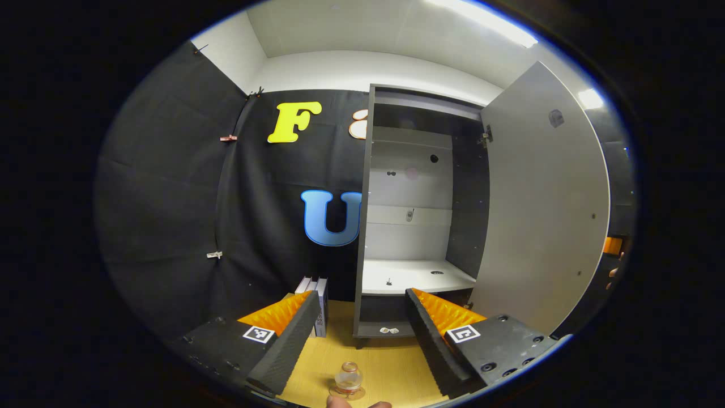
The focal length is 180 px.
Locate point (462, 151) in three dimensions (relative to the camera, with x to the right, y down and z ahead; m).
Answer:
(0.394, -0.238, 0.599)

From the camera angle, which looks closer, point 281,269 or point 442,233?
point 442,233

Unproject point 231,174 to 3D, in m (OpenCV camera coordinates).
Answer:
(-0.716, -0.192, 0.800)

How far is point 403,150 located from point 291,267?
2.766 feet

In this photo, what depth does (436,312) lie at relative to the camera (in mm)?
95

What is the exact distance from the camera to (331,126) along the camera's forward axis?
2.924 feet

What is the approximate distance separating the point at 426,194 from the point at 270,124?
3.081 ft

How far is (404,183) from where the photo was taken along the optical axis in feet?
2.290

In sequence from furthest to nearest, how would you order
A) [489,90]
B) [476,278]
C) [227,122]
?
[489,90]
[227,122]
[476,278]

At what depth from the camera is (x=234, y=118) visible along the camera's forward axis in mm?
781

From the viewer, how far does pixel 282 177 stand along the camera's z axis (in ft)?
2.819

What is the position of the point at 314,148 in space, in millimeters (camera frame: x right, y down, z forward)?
(-245, -335, 878)

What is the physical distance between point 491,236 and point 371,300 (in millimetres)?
538

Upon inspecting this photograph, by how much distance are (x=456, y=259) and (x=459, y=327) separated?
0.628 m

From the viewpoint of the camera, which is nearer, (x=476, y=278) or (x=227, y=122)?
(x=476, y=278)

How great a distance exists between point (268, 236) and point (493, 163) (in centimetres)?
100.9

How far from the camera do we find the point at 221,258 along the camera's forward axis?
29.67 inches

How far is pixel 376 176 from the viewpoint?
27.62 inches

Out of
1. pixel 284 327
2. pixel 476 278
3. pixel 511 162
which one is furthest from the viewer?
pixel 476 278

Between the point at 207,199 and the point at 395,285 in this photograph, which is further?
the point at 207,199

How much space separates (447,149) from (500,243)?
1.708 ft

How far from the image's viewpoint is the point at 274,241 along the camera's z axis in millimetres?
845

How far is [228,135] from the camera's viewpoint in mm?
773
